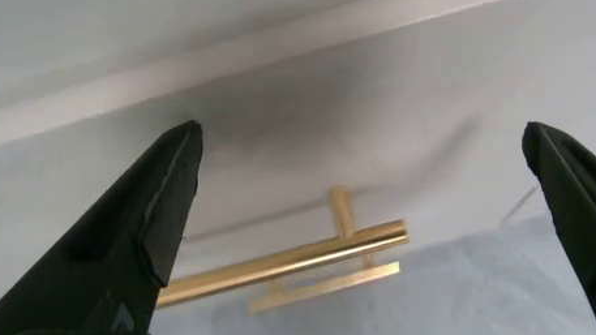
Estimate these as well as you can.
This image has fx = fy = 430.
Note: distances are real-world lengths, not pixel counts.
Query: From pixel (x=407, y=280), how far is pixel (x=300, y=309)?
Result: about 6.7 in
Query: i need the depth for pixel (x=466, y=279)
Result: about 24.0 in
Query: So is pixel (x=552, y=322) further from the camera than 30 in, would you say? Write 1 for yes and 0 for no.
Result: 0
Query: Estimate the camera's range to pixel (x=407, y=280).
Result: about 24.7 in
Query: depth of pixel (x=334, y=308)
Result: about 25.6 in
